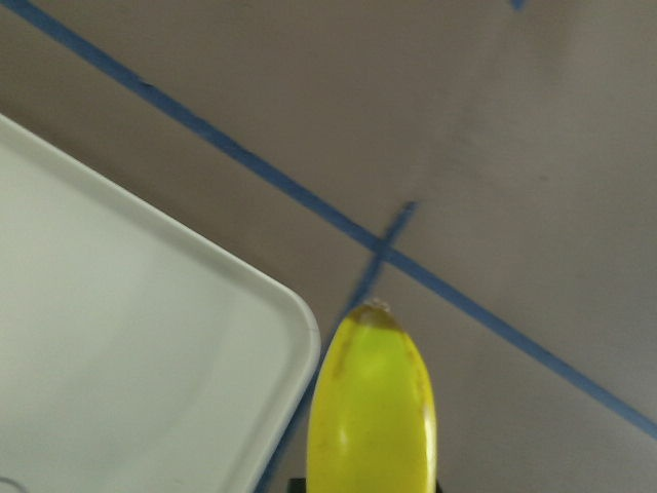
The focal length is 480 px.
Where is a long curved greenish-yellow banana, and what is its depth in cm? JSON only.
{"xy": [373, 431], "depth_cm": 12.8}
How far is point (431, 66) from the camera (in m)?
0.322
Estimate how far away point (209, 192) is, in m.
0.278
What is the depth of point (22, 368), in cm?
24.6
